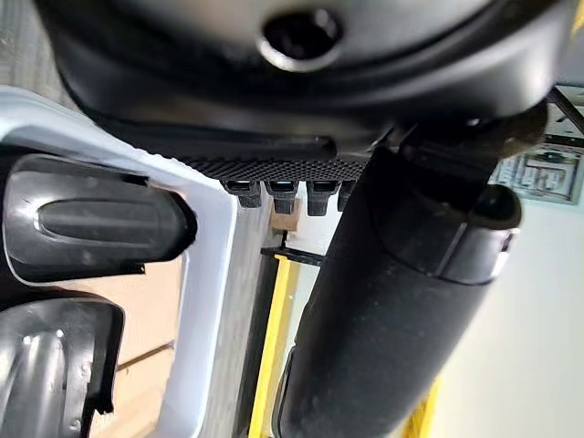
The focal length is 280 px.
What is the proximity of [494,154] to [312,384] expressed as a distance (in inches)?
3.37

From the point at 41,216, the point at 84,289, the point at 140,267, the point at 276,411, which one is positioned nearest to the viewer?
the point at 276,411

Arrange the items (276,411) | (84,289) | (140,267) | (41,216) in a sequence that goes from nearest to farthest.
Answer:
(276,411) < (41,216) < (84,289) < (140,267)

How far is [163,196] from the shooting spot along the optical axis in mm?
444

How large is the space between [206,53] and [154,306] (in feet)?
1.749

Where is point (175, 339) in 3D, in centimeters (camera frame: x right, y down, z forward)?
(-27.5, 22.5, 58.0)

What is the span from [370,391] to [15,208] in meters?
0.372

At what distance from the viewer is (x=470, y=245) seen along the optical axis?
59 millimetres

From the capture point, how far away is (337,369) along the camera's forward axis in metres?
0.087

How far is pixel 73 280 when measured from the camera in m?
0.333

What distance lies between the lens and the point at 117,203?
14.65 inches

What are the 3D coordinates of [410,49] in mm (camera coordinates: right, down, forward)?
(17, -30, 45)

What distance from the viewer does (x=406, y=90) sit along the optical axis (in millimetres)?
48

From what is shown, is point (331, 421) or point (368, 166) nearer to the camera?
point (368, 166)

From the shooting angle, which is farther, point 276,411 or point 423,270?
point 276,411

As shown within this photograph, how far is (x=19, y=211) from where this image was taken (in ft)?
0.908

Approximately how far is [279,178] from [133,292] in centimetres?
43.9

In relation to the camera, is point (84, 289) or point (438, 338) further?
point (84, 289)

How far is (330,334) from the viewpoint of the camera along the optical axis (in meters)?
0.085

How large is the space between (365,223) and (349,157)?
0.018 m

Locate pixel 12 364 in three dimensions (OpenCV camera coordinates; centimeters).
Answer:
(-31.1, 13.9, 28.3)

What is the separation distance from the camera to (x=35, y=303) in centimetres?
28.7

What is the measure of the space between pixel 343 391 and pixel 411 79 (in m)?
0.088
